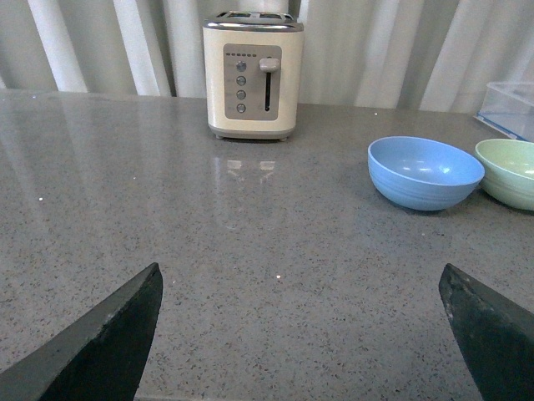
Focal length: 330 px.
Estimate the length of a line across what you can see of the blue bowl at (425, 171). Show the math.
Real span ≈ 11.8 cm
Opposite edges: (368, 162), (476, 186)
Span in pixels = √((476 − 368)² + (186 − 162)²) = 111 px
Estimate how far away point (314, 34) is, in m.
0.678
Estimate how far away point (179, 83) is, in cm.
75.1
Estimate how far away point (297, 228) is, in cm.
37.1
